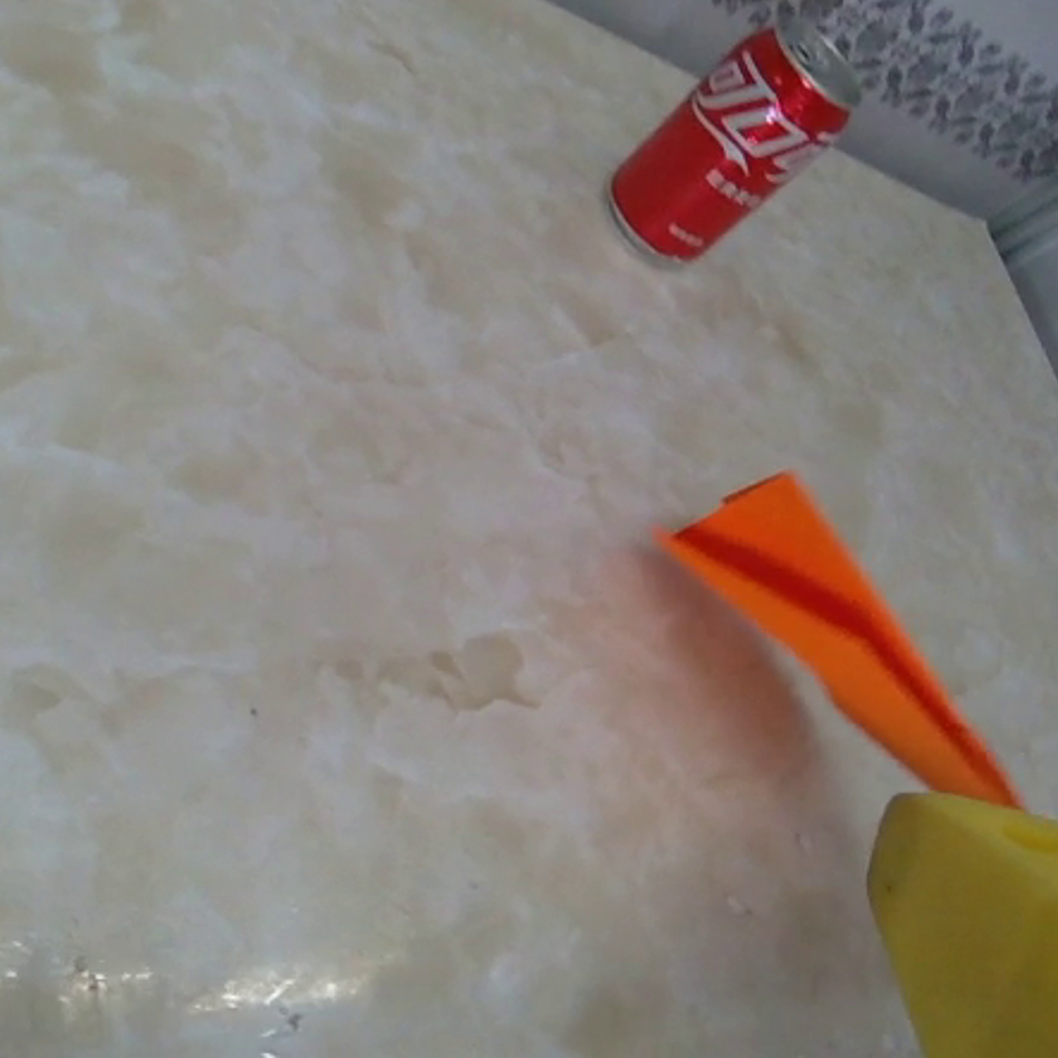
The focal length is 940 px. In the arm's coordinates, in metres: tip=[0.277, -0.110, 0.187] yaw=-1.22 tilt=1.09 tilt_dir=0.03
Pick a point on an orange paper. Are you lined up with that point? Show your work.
Orange paper: at (765, 550)
Spot straight below the gripper: (23, 963)
Gap right in the picture ≈ 0.222 m
Gap up in the picture ≈ 0.142 m
Picture right, in the arm's axes = (cos(yaw), sin(yaw)) = (cos(-1.22), sin(-1.22)) = (0.344, -0.939)
Picture up, in the arm's axes = (-sin(yaw), cos(yaw)) = (0.939, 0.344)
Move = gap right * picture right + gap up * picture up = 0.222 * (0.344, -0.939) + 0.142 * (0.939, 0.344) = (0.210, -0.160) m
Target = tip + move = (0.277, -0.110) + (0.210, -0.160) = (0.487, -0.270) m
Length of the move = sqrt(0.210^2 + (-0.160)^2) = 0.264 m
Lined up (within 0.02 m)? 0.264 >= 0.02, so no
